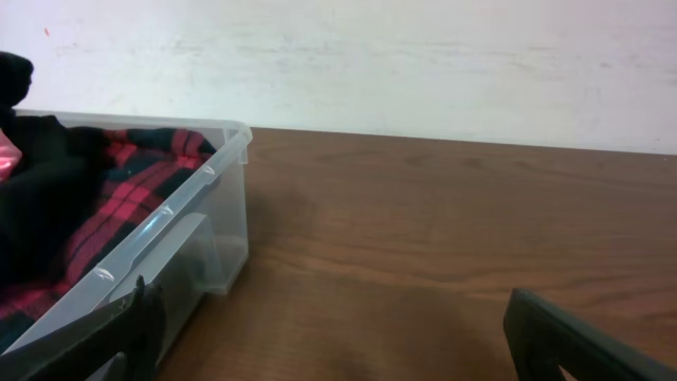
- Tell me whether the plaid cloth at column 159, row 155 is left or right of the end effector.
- Left
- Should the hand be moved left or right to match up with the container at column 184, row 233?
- Left
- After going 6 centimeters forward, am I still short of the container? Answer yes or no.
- Yes
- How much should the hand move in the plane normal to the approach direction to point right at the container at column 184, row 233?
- 10.4 centimeters left, 5.4 centimeters down
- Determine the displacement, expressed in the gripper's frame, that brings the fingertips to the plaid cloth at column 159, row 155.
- 15.8 centimeters left, 2.7 centimeters down, 21.5 centimeters forward
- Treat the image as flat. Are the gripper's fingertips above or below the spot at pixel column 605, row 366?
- Above
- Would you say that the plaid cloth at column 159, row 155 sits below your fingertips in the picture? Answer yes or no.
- No
